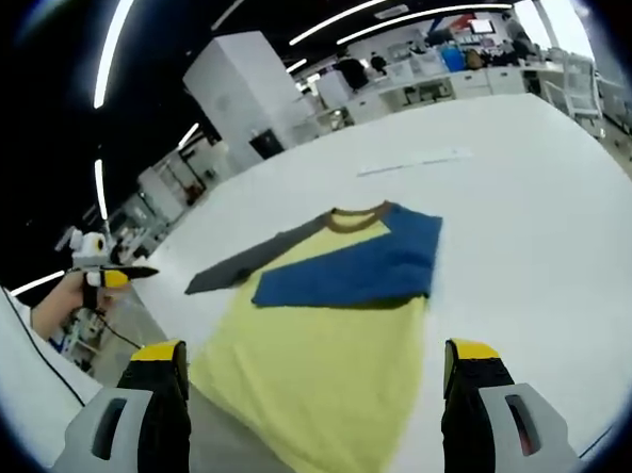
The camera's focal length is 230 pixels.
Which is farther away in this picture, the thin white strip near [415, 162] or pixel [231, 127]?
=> pixel [231, 127]
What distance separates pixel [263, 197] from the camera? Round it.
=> about 0.8 meters
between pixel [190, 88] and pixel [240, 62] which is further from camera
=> pixel [190, 88]
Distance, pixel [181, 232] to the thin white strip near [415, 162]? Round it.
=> about 1.4 meters
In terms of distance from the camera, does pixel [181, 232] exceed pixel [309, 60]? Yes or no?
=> no
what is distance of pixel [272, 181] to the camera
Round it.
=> about 1.0 meters
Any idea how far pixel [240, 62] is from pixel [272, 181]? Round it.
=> about 2.6 meters
